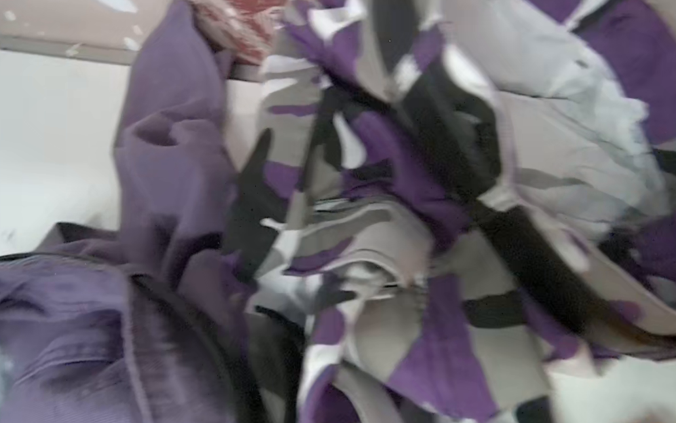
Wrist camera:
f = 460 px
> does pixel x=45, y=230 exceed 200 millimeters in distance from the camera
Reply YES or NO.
YES
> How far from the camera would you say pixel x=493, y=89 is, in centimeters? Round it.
23 centimeters
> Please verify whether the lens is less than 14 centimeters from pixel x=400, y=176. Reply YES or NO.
NO
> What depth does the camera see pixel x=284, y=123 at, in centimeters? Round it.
31 centimeters
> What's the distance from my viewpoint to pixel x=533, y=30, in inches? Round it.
14 inches
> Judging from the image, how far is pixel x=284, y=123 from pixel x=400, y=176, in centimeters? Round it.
8 centimeters
